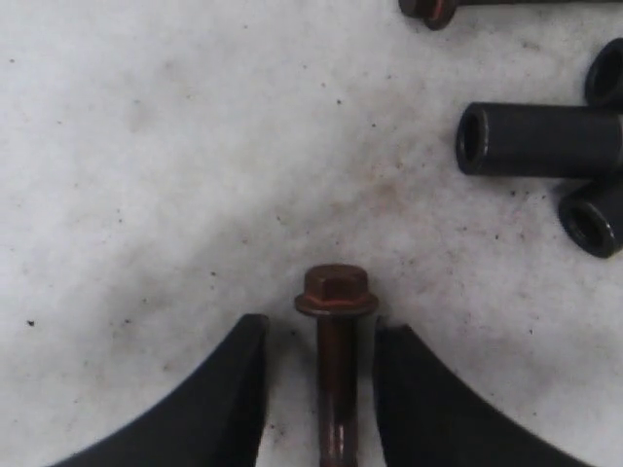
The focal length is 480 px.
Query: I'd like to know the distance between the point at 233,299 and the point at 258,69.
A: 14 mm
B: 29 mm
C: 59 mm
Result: C
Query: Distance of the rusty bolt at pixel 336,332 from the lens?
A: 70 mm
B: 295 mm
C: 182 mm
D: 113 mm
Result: D
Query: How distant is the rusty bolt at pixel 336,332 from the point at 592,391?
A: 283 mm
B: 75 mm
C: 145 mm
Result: B
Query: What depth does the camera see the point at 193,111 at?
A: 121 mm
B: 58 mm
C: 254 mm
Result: A
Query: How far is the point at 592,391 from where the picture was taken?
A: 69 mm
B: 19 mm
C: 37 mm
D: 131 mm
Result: D
